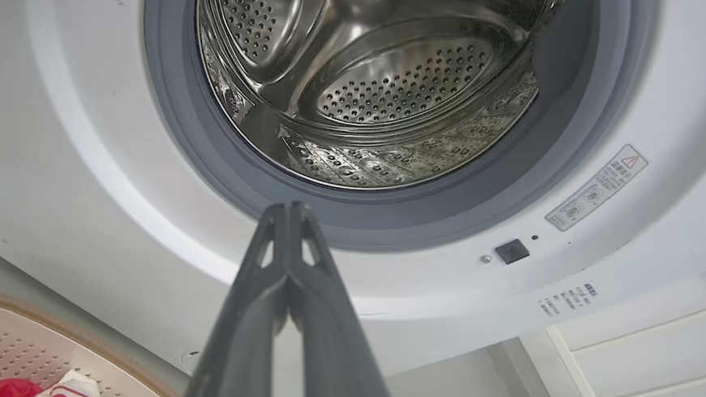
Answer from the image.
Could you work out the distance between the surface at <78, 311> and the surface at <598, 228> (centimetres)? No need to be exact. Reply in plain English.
The estimated distance from the surface at <598, 228> to the surface at <78, 311> is 58cm.
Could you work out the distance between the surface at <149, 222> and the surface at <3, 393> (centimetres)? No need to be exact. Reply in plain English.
The estimated distance from the surface at <3, 393> to the surface at <149, 222> is 21cm.
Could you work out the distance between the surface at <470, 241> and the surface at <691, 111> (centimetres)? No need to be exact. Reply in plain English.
The estimated distance from the surface at <691, 111> to the surface at <470, 241> is 18cm.
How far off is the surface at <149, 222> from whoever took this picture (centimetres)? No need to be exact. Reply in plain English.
The distance from the camera to the surface at <149, 222> is 36cm.
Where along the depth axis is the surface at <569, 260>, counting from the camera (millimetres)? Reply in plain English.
The surface at <569, 260> sits 373mm from the camera.
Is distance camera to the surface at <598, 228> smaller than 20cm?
no
